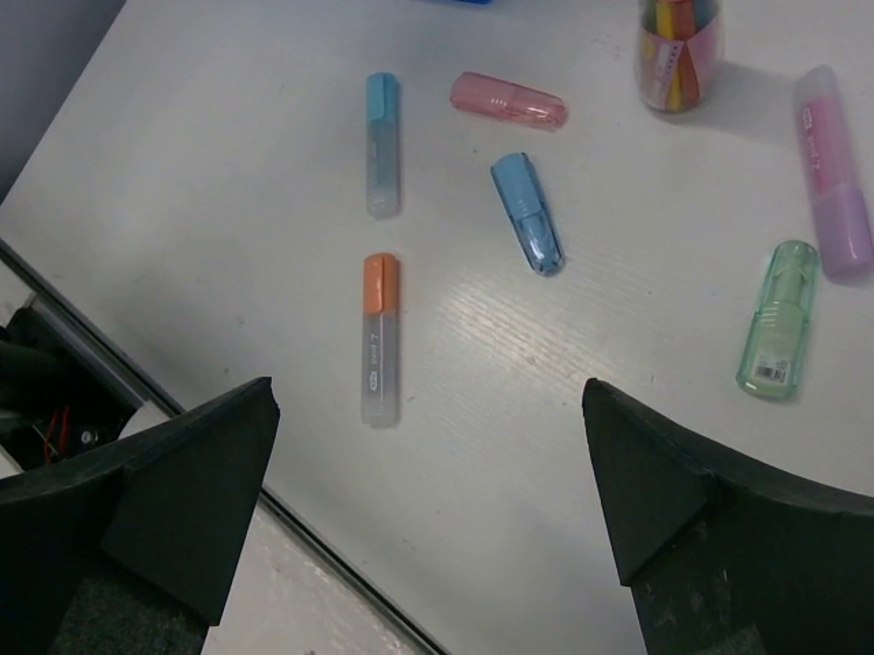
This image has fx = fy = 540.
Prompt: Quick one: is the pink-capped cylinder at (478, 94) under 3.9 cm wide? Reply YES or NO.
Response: YES

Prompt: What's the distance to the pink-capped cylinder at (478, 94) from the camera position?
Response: The camera is 37.7 cm from the pink-capped cylinder at (478, 94).

